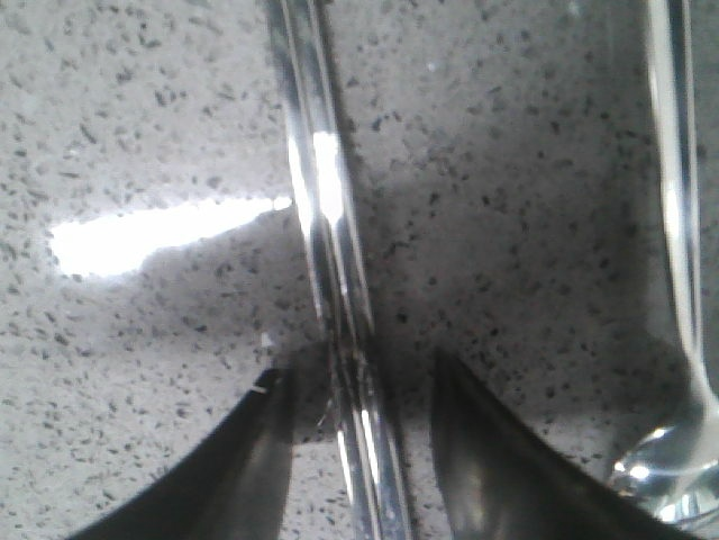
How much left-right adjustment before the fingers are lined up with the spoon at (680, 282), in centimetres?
The lateral move that lines the hand up with the spoon at (680, 282) is 6.5 centimetres to the right.
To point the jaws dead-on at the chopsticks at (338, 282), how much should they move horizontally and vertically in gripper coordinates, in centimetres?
The alignment correction needed for the chopsticks at (338, 282) in the end effector's frame is 0.7 centimetres to the left and 2.5 centimetres up.
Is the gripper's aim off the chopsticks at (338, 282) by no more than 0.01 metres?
No.
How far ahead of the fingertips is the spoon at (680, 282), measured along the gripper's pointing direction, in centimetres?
Only counting the approach direction, the spoon at (680, 282) is forward of the fingertip plane by 1.0 centimetres.
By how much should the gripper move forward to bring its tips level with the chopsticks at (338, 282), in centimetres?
The forward distance from the fingertips along the gripper's axis to the chopsticks at (338, 282) is 0.9 centimetres.
